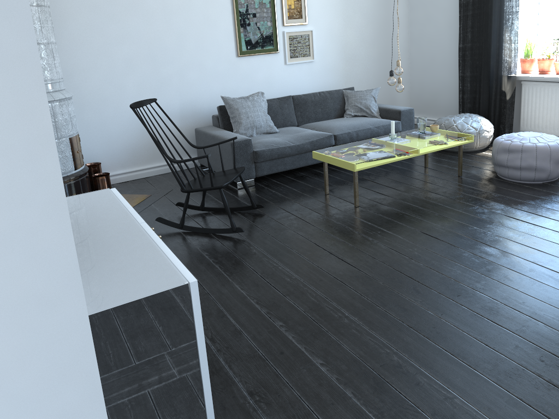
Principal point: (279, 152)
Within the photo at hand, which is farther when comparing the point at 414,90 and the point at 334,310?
the point at 414,90

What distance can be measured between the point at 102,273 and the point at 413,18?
6.68 m

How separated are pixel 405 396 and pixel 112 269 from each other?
24.9 feet

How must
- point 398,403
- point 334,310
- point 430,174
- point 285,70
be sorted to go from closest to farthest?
point 398,403, point 334,310, point 430,174, point 285,70

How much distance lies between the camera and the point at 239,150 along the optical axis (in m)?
4.60

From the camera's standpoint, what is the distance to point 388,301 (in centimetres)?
258

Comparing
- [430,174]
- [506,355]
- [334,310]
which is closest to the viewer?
[506,355]

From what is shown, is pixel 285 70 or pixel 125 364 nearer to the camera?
pixel 125 364

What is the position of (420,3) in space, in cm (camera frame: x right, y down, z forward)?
(195, -206, 667)

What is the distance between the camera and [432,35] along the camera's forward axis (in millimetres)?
6577

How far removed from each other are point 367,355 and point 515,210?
6.89 ft

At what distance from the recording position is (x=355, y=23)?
6439 millimetres

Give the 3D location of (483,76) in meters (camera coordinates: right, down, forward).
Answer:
(2.47, -0.92, 5.83)

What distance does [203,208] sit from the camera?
4.11 metres

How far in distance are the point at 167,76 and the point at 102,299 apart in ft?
15.8

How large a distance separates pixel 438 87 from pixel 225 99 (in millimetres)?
3177

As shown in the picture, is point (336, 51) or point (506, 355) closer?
point (506, 355)

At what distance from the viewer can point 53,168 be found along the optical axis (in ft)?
1.77

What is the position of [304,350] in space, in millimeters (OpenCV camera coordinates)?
(118, 922, 2234)

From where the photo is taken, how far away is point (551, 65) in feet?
17.9

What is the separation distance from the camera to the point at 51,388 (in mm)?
579

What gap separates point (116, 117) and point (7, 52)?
15.9 ft

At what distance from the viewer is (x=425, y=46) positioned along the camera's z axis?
22.0ft
